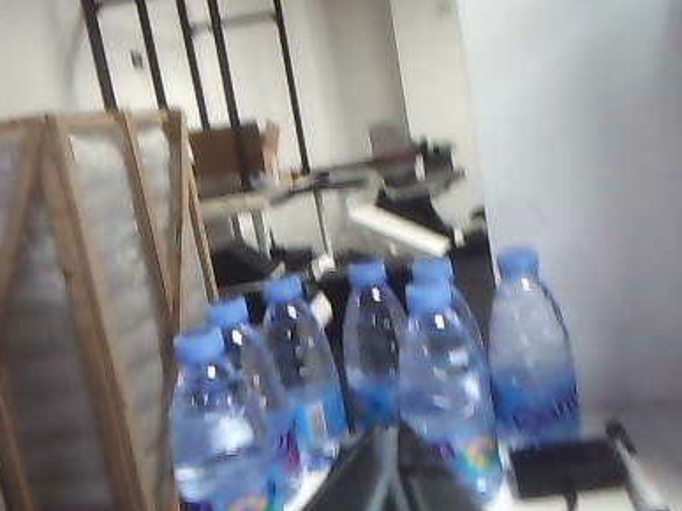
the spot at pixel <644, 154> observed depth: 25 inches
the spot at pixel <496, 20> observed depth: 25 inches
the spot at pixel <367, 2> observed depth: 194 inches
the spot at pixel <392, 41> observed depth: 195 inches
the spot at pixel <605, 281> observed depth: 26 inches
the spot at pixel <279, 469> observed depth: 22 inches
